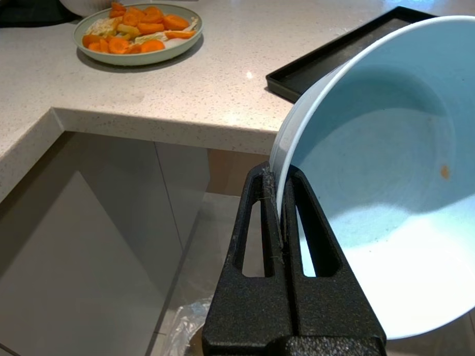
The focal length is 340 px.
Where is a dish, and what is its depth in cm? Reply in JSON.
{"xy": [138, 34], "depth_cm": 51.6}
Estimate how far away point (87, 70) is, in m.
0.486
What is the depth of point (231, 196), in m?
1.388
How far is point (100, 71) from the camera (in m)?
0.486
